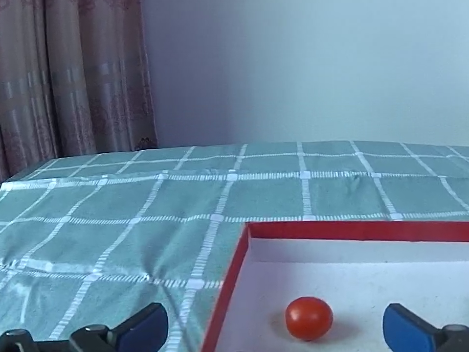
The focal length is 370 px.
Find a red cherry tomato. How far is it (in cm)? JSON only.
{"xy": [306, 316], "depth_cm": 20.5}
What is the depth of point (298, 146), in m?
0.583
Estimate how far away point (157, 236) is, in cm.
33.1
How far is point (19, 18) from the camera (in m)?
0.597
